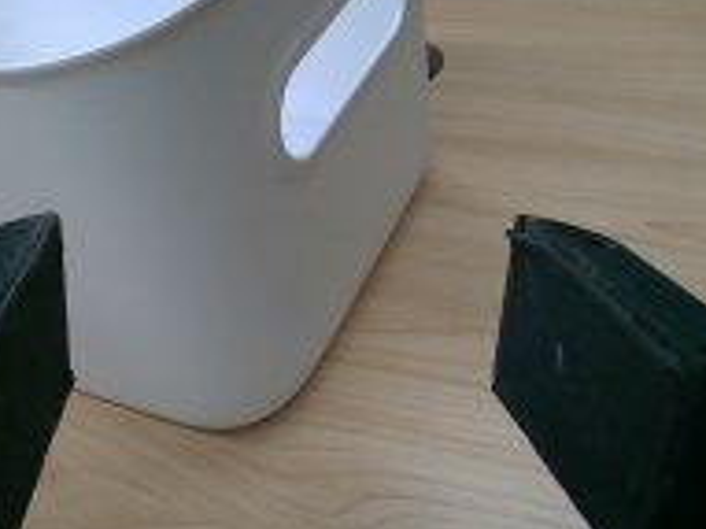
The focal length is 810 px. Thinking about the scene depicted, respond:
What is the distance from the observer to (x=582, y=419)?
0.089 metres

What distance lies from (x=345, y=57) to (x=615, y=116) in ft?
0.371

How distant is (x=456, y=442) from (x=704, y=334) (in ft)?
0.592

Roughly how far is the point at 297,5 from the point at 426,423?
0.134 metres

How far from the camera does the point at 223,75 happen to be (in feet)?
0.578

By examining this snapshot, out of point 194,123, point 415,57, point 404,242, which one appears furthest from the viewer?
point 404,242

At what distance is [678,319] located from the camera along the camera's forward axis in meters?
0.080

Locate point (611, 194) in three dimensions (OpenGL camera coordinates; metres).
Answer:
(0.094, 0.026, -0.317)

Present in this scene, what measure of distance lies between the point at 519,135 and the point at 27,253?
29.0 centimetres

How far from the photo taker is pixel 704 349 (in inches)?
2.97

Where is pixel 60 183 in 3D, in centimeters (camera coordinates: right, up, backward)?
(-6.8, 1.9, -18.0)

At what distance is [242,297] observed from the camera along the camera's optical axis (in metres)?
0.215

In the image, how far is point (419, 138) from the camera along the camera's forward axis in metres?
0.306

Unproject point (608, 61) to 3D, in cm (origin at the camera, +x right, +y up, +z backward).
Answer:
(11.1, 9.1, -37.8)

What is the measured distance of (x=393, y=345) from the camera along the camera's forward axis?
0.282 meters

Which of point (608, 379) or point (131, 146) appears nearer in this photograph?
point (608, 379)

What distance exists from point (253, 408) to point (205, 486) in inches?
1.20

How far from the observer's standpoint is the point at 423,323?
0.938 feet

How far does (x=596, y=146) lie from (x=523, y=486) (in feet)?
0.512

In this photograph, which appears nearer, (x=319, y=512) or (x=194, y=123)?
(x=194, y=123)

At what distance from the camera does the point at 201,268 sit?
0.202m

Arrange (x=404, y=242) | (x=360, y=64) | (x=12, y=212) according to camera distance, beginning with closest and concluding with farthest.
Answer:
(x=12, y=212) → (x=404, y=242) → (x=360, y=64)

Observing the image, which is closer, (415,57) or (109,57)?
(109,57)
